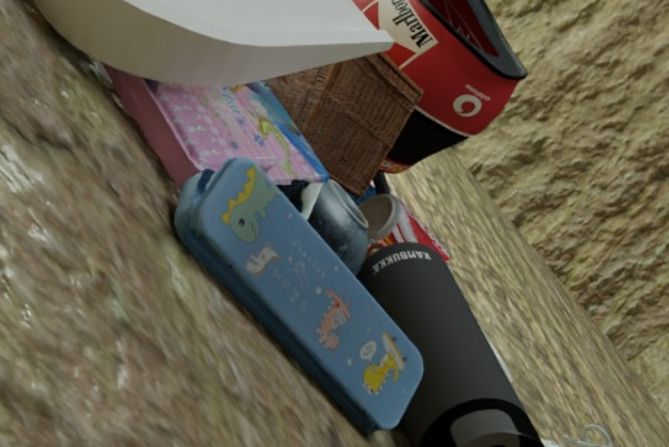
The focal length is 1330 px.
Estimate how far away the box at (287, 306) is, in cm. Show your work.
Edge pixels: (190, 178), (409, 405)
Real size ≈ 19.7 cm
Size in pixels = √((409 - 190)² + (405 - 178)²) = 315 px
Distance = focal length × real size / size in pixels = 1330 × 19.7 / 315 = 83.2 cm
